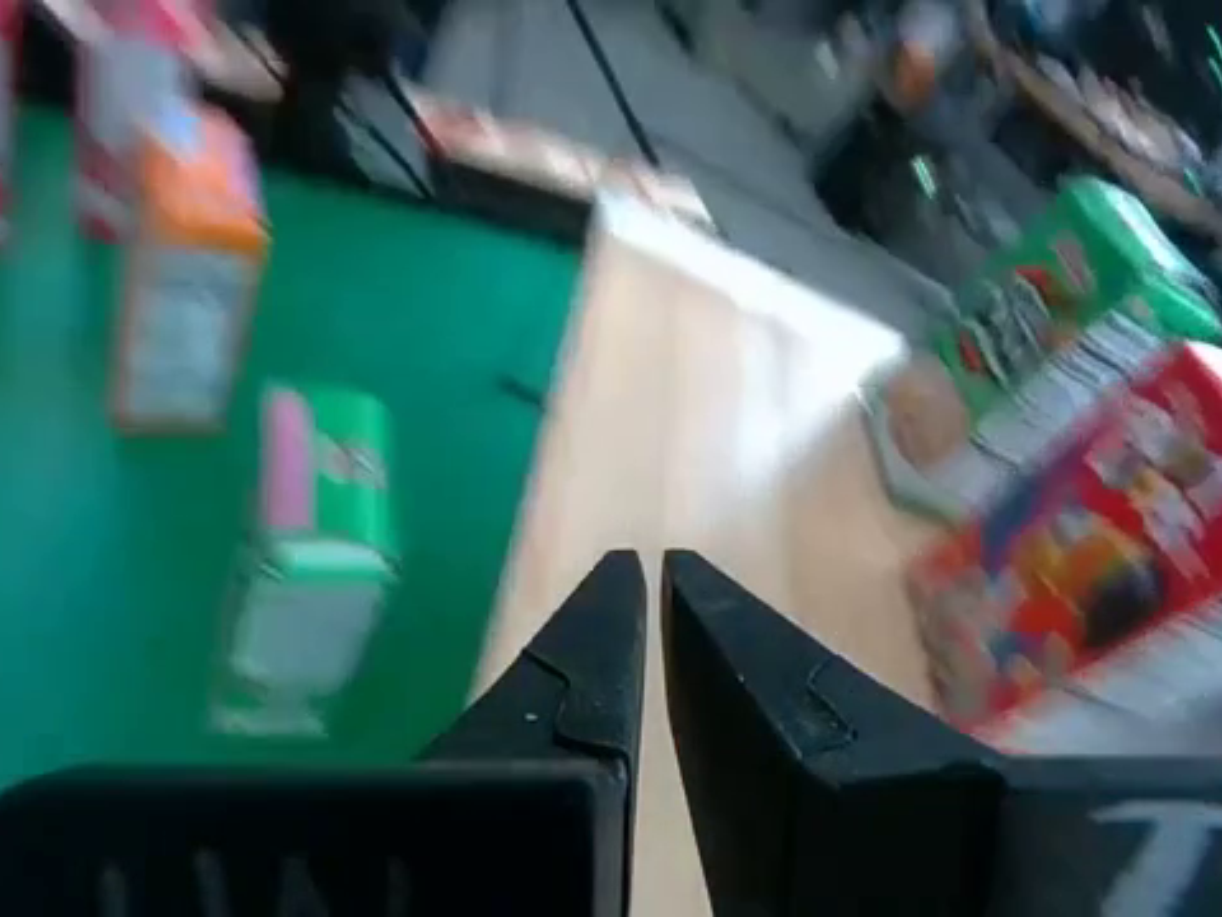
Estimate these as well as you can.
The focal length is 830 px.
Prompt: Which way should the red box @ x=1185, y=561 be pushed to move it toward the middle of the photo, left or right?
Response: Left

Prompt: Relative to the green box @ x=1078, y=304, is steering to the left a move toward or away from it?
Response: Away from

